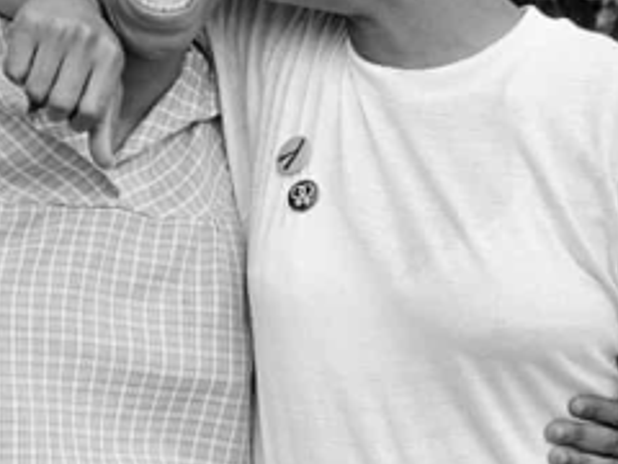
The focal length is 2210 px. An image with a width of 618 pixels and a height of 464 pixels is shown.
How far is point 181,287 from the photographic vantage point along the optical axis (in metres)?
2.62

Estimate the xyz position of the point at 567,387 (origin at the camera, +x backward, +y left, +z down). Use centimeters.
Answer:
(-256, -30, 18)

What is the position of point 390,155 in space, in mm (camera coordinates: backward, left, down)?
(-2564, -94, -88)

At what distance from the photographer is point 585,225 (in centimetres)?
249

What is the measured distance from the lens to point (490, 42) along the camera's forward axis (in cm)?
262

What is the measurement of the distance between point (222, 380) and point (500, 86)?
476 mm

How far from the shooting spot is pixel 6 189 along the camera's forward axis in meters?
2.58

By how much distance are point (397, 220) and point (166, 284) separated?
0.29 meters

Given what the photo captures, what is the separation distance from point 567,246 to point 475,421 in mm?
224

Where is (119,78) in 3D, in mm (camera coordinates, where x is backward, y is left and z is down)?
(-2537, 218, -177)

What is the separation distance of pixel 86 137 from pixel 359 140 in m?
0.32

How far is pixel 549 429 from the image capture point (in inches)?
100

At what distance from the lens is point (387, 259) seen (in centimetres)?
251

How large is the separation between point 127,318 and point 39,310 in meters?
0.10

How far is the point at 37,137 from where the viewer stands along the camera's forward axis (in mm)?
2596

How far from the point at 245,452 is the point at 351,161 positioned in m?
0.37

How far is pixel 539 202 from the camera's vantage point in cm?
250

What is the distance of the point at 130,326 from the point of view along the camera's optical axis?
2559 mm
